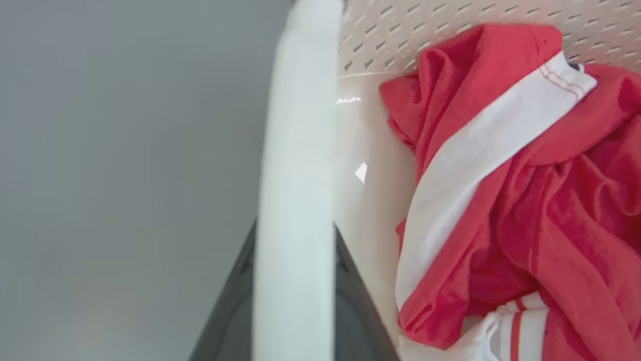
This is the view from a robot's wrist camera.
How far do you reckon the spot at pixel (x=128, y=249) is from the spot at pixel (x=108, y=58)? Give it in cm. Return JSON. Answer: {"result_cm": 11.5}
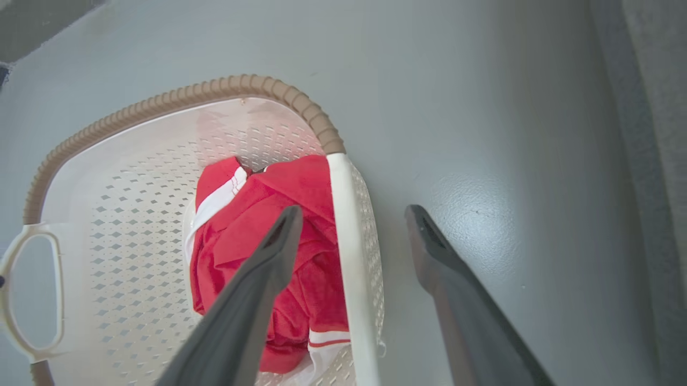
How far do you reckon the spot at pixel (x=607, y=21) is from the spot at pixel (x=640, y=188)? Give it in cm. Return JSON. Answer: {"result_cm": 11.6}
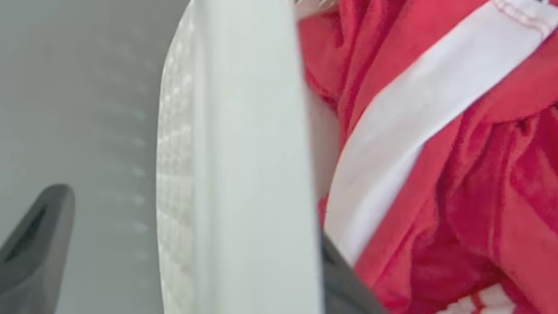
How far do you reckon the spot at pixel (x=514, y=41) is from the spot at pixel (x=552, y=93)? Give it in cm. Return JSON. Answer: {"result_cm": 2.1}
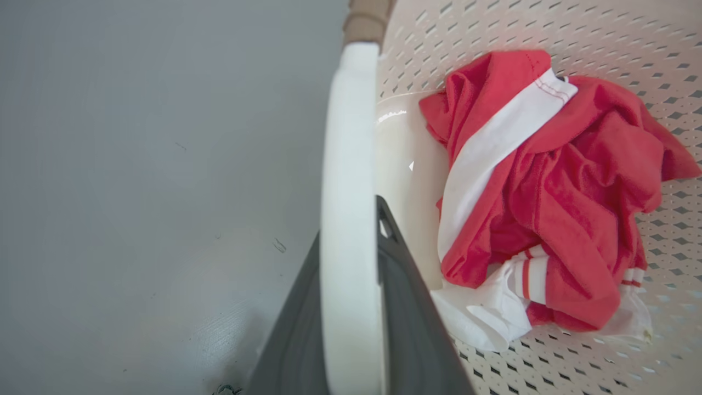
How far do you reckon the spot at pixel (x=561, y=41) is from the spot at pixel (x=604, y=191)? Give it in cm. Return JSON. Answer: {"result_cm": 9.5}
